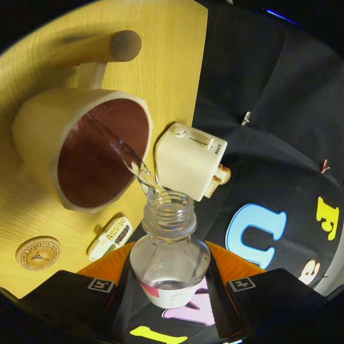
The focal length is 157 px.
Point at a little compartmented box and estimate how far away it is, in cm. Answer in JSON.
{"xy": [110, 237], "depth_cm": 33.4}
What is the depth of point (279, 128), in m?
0.843
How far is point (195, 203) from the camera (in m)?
0.662
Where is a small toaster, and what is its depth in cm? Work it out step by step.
Location: (189, 162)
Edge pixels: (154, 150), (217, 172)
Size in the image = sqrt((217 - 154)^2 + (172 - 150)^2) = 67 px
Real size ≈ 16.5 cm
Distance = focal length * real size / size in the image = 157 * 16.5 / 67 = 38.7 cm
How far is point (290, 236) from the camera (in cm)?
56.1
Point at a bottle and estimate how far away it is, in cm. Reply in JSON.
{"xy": [170, 248], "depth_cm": 9.8}
